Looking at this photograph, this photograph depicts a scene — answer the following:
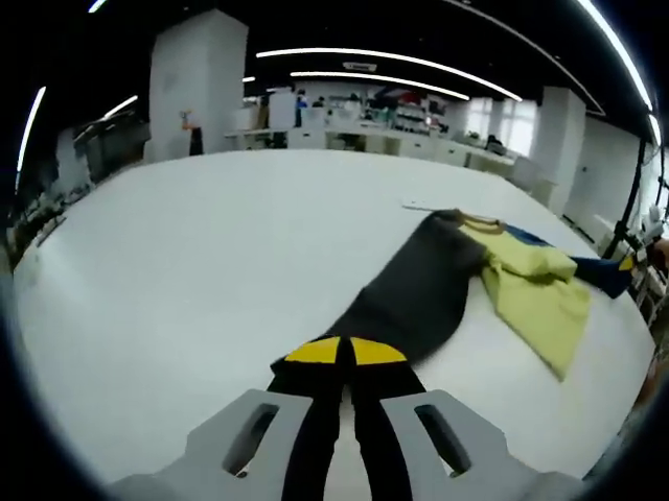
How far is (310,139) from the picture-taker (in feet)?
6.77

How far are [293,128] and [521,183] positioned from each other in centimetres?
243.6

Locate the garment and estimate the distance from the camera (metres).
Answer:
(490,276), 0.254 metres

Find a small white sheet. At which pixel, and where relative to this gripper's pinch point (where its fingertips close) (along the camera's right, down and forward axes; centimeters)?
(423, 200), offset (19.2, -15.4, 36.8)

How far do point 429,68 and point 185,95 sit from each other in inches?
235.39

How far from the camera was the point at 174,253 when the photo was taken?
27.2cm

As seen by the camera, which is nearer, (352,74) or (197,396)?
(197,396)

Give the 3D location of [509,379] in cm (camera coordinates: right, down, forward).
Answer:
(16.2, 13.2, 14.0)

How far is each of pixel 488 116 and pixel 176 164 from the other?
6.83 metres

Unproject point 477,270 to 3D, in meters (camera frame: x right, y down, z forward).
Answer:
(0.193, 0.038, 0.278)

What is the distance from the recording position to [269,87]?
4.73 meters

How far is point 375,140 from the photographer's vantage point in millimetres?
4622

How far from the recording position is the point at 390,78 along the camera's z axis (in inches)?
201.03

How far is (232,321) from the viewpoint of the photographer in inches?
7.60

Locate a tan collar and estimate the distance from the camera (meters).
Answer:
[481, 220], 0.424 meters

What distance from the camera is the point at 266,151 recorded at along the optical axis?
0.93 metres

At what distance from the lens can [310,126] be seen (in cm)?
205.6

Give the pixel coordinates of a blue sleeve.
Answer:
(597, 273)

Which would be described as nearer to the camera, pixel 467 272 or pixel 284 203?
pixel 467 272

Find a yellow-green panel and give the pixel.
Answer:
(534, 297)

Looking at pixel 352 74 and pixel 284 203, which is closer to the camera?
pixel 284 203

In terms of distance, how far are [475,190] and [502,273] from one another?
47.3 cm
